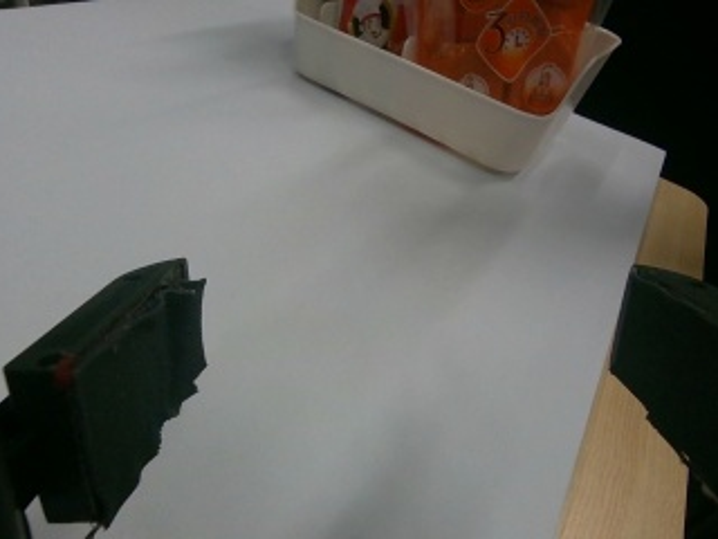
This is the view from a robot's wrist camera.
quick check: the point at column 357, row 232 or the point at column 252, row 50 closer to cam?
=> The point at column 357, row 232.
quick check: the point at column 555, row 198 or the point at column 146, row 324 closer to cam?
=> The point at column 146, row 324.
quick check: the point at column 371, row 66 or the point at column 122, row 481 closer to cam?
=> The point at column 122, row 481.
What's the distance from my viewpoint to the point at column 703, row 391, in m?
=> Approximately 0.071 metres.
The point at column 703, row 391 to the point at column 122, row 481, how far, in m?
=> Approximately 0.085 metres.
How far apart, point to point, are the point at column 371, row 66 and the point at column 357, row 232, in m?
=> Approximately 0.158 metres.
